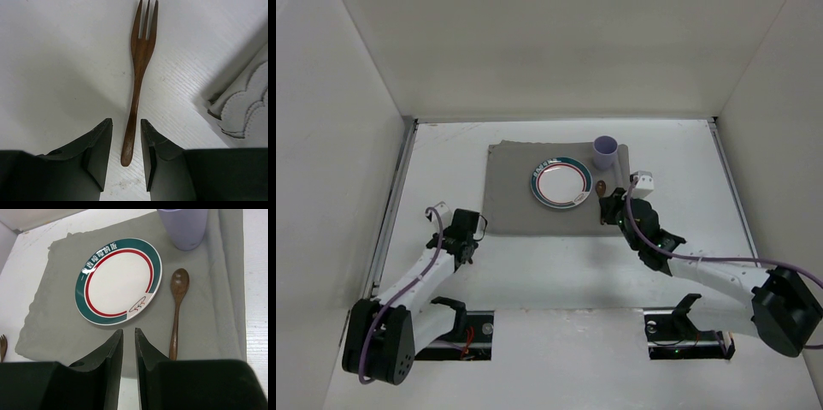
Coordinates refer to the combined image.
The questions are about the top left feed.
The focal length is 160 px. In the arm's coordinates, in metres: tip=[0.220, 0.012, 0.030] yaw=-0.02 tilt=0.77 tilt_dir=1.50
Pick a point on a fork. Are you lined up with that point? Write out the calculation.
Fork: pixel (140, 63)
Going straight down, the gripper lands at: (128, 116)
Error right in the image ≈ 0.012 m
Error up in the image ≈ 0.052 m
Image right, in the arm's axes = (cos(yaw), sin(yaw)) = (cos(-0.02), sin(-0.02)) = (1.000, -0.020)
Image up, in the arm's axes = (-sin(yaw), cos(yaw)) = (0.020, 1.000)
Move = error right * image right + error up * image up = 0.012 * (1.000, -0.020) + 0.052 * (0.020, 1.000) = (0.013, 0.052) m
Goal = tip + move = (0.220, 0.012) + (0.013, 0.052) = (0.233, 0.064) m
Length of the move = sqrt(0.013^2 + 0.052^2) = 0.054 m
Lined up (within 0.02 m)? 0.054 >= 0.02, so no
